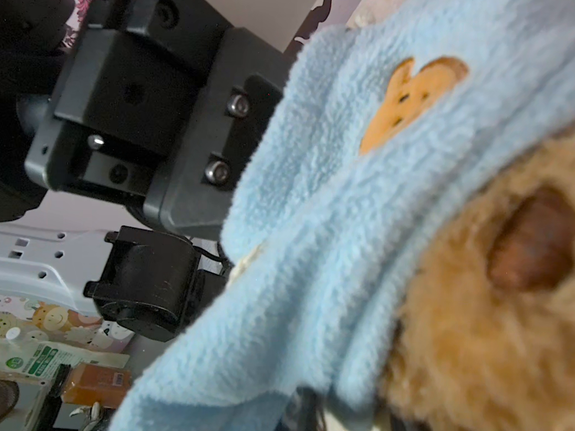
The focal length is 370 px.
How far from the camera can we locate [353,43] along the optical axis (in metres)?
0.09

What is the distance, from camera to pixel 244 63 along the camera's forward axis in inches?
4.79

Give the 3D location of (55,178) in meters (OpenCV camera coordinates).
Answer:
(-0.065, -0.011, 0.120)

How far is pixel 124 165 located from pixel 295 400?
3.44 inches

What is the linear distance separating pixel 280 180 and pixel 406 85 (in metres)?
0.04

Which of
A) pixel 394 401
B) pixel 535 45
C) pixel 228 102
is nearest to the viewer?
pixel 535 45

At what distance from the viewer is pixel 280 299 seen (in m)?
0.08

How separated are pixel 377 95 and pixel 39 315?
30.56 inches

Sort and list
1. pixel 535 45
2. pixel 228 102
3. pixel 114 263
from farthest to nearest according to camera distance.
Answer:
pixel 114 263
pixel 228 102
pixel 535 45

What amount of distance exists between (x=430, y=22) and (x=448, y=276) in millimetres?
53

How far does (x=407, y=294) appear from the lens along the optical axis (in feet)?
0.22

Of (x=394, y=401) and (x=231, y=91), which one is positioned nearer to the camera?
(x=394, y=401)

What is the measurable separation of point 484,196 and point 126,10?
0.368 ft

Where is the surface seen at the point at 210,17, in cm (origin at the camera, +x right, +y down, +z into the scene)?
(-2.4, -6.0, 12.2)

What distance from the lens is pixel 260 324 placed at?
8.1cm

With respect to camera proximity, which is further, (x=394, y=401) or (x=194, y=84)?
(x=194, y=84)

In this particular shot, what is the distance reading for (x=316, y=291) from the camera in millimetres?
77

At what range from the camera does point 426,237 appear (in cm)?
6.4

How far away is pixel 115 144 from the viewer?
12.7 cm

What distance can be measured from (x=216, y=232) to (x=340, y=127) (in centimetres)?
5.5

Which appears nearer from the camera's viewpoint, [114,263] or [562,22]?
[562,22]

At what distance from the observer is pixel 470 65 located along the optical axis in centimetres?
6.2

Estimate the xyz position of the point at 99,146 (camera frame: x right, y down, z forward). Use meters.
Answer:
(-0.056, -0.020, 0.125)
